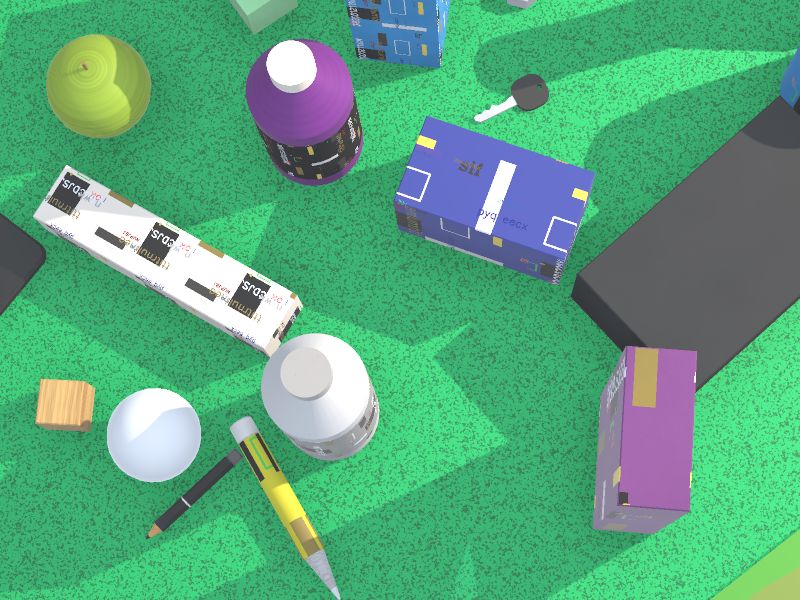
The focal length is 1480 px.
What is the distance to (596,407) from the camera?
1.011 metres

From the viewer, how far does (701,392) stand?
39.74 inches

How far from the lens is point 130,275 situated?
1.030m

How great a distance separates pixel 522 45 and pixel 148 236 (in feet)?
0.994

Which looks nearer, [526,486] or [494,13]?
[526,486]

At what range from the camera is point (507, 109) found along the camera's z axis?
1.060 m

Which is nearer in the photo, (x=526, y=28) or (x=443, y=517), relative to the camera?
(x=443, y=517)

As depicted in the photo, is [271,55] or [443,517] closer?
[271,55]

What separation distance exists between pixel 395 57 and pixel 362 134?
2.42 inches

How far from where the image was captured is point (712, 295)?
0.954 metres

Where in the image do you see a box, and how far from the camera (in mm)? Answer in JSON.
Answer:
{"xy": [169, 261], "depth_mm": 1010}

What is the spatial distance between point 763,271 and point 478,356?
0.660ft

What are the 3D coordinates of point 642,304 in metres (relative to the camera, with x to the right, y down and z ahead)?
(0.157, 0.003, 0.955)

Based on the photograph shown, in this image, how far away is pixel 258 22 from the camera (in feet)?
3.515

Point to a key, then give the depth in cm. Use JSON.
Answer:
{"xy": [520, 97], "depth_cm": 106.0}

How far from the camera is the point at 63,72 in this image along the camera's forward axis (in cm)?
101.6

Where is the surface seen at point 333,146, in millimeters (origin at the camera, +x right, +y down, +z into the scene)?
(-45, -103, 991)

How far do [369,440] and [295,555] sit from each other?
0.092 metres

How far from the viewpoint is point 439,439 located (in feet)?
3.317
